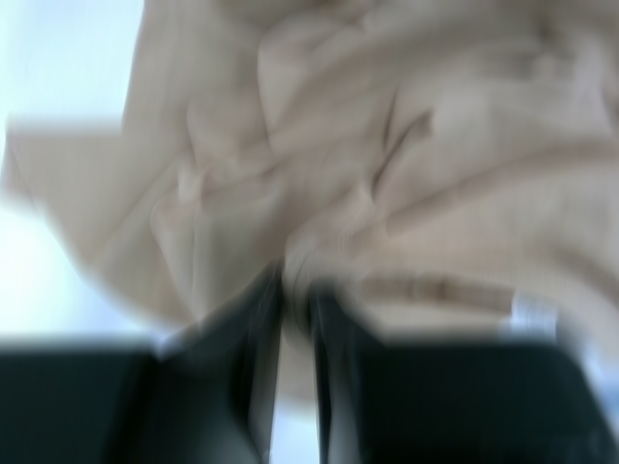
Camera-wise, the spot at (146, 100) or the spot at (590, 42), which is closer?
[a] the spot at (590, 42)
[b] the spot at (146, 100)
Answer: [a] the spot at (590, 42)
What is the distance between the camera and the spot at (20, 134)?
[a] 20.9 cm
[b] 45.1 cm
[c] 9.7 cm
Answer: [a] 20.9 cm
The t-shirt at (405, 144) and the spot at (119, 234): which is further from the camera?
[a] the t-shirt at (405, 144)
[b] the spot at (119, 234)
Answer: [b] the spot at (119, 234)
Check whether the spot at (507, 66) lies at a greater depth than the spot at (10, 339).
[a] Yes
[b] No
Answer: [b] No
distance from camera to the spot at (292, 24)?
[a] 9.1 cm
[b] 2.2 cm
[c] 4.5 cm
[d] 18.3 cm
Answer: [d] 18.3 cm
